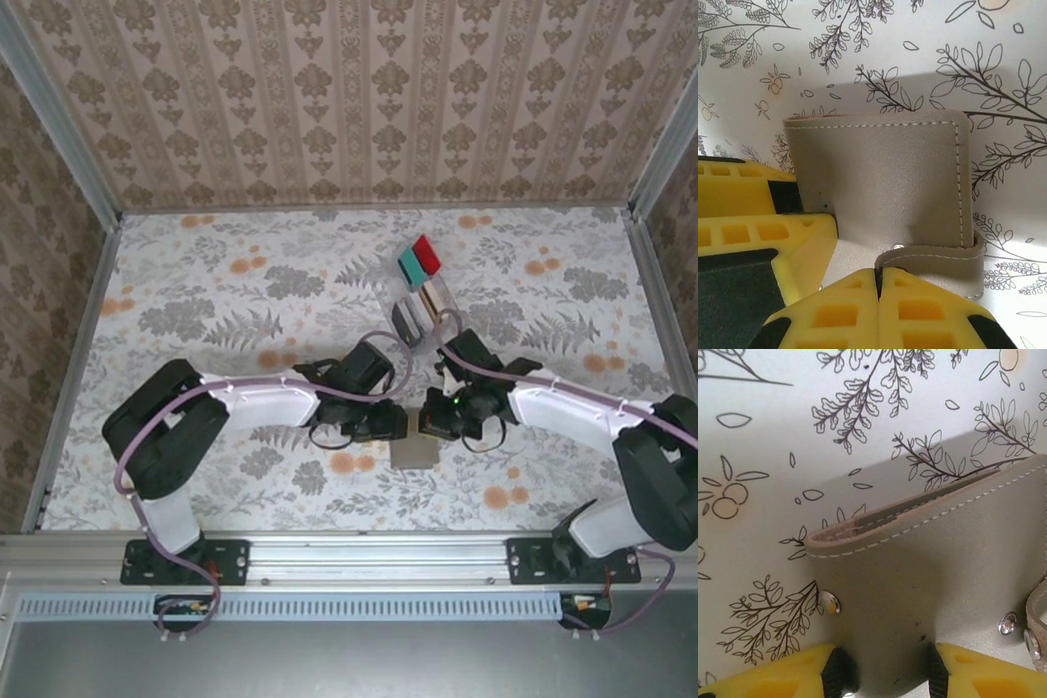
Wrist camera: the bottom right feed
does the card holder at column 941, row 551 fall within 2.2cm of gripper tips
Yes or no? No
